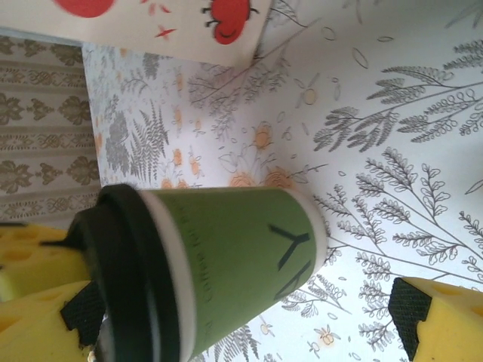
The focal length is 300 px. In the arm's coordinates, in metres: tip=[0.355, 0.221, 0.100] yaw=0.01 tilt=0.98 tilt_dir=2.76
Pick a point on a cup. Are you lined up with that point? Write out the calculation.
Cup: pixel (226, 257)
Going straight down, the gripper lands at: (387, 238)
Error right in the image ≈ -0.025 m
Error up in the image ≈ 0.002 m
Image right, in the arm's axes = (cos(yaw), sin(yaw)) = (cos(0.01), sin(0.01)) = (1.000, 0.010)
Image up, in the arm's axes = (-sin(yaw), cos(yaw)) = (-0.010, 1.000)
Move = error right · image right + error up · image up = -0.025 · (1.000, 0.010) + 0.002 · (-0.010, 1.000) = (-0.025, 0.002) m
Target = tip + move = (0.355, 0.221) + (-0.025, 0.002) = (0.330, 0.223) m
Distance to move = √((-0.025)² + 0.002²) = 0.025 m
Lined up (within 0.02 m)? 0.025 ≥ 0.02, so no
